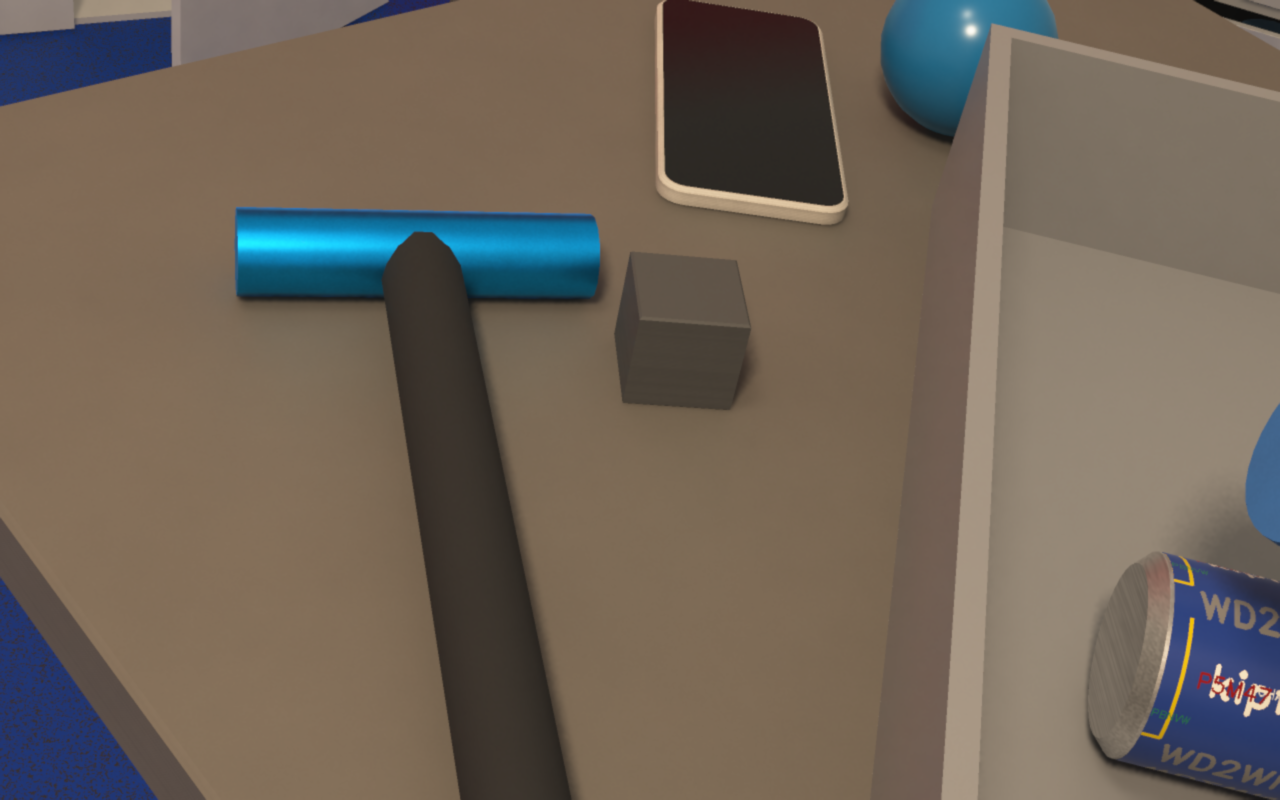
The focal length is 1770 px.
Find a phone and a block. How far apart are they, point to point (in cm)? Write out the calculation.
Phone: at (745, 114), depth ≈ 65.6 cm
Block: at (681, 331), depth ≈ 51.4 cm
Offset across the image ≈ 9.0 cm
Depth offset = 65.6 - 51.4 = 14.2 cm
Straight-line distance = √(offset across the image² + depth offset²) = √(9.0² + 14.2²) = 16.8 cm
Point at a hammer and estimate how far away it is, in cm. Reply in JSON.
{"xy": [450, 440], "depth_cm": 46.8}
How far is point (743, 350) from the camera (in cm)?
52.0
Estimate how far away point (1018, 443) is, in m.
0.542
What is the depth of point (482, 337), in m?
0.543
